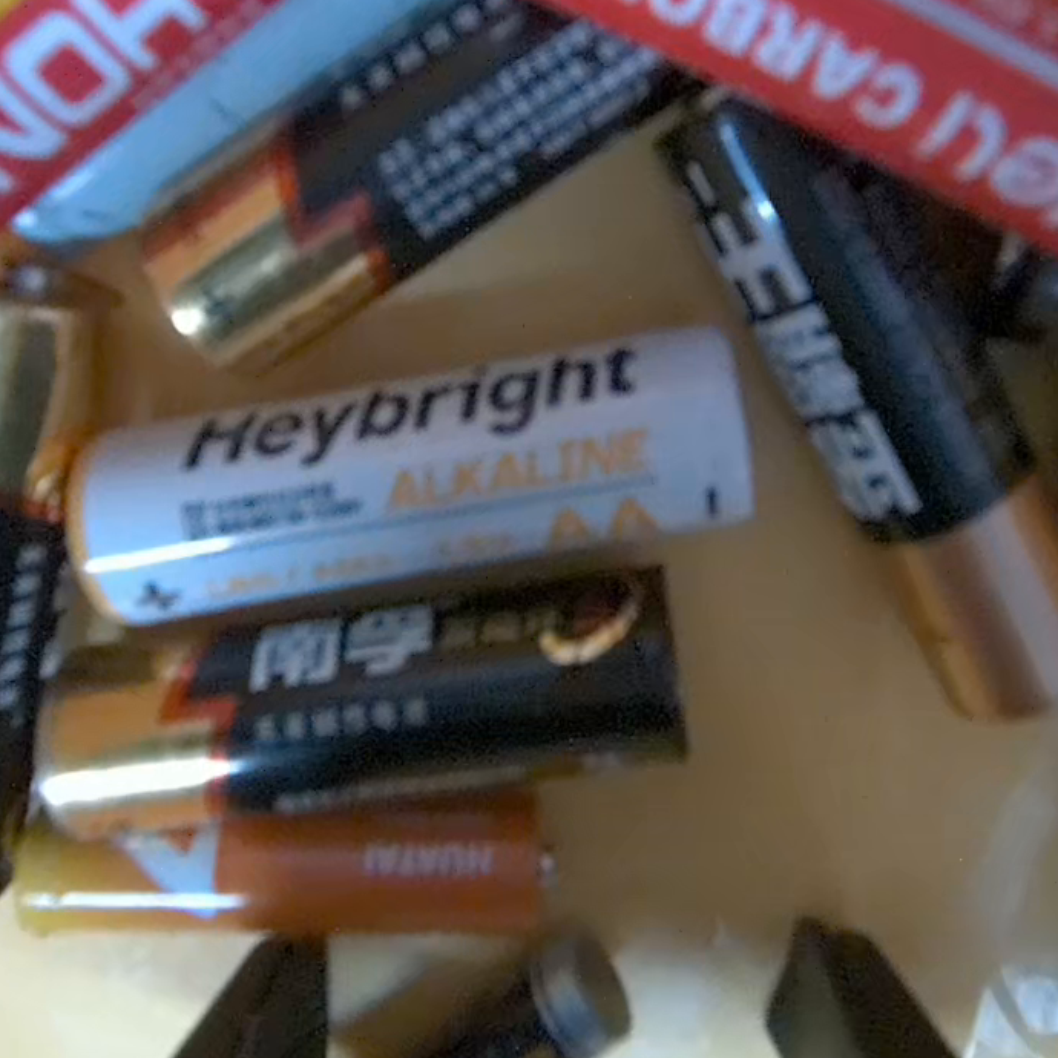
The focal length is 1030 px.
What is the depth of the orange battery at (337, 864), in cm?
8.7
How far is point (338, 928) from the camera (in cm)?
8.6
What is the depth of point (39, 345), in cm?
7.6
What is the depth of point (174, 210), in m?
0.075
